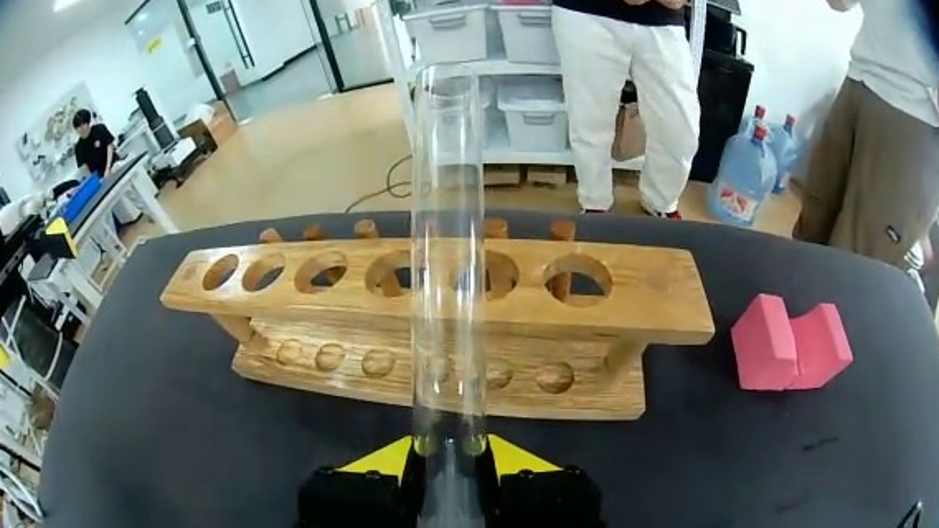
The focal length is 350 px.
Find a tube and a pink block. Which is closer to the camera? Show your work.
Tube: at (446, 160), depth ~ 9.4 cm
Pink block: at (758, 370), depth ~ 13.7 cm
Comparison: 9.4 < 13.7
Answer: tube
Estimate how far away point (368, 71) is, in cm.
261.6
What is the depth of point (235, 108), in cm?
296.1
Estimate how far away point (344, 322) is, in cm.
11.4
